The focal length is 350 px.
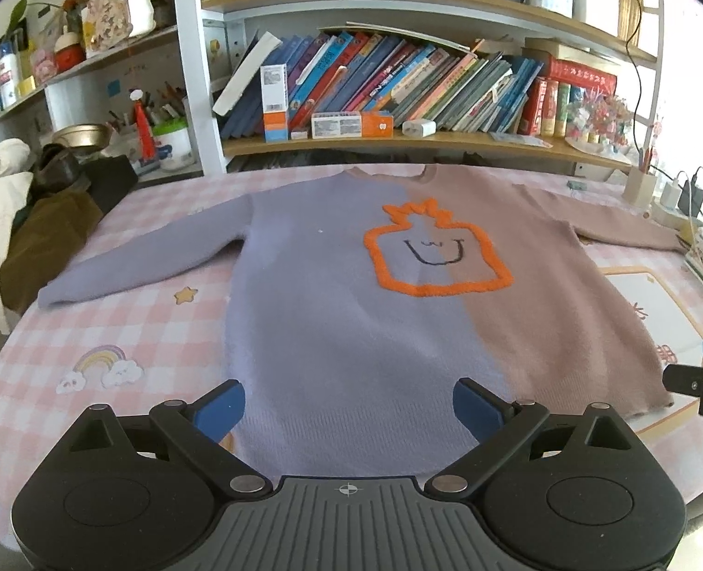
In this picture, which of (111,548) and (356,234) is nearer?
(111,548)

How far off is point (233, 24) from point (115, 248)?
60.6 cm

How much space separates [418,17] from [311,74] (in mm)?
329

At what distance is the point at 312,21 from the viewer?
2.049 feet

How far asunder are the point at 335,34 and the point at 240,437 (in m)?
0.65

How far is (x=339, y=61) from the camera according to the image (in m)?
0.54

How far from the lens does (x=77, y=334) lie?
277mm

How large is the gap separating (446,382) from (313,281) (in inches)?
6.08

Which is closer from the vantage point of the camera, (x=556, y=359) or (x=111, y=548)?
(x=111, y=548)

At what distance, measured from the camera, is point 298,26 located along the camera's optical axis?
633mm

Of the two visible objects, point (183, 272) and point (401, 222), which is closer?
point (183, 272)

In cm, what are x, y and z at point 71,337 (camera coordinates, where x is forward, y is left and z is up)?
(27.3, 29.5, -5.2)

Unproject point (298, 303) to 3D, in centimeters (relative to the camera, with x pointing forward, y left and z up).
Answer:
(29.4, 4.6, -1.6)

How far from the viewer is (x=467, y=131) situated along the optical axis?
631 millimetres

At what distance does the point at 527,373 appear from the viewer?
0.746 feet

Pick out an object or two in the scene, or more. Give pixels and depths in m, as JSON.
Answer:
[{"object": "table", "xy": [132, 332], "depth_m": 0.280}, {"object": "white-framed bookshelf", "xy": [395, 140], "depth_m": 0.580}]

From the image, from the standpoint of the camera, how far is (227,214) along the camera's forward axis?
43.9cm

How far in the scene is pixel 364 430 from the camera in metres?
0.20
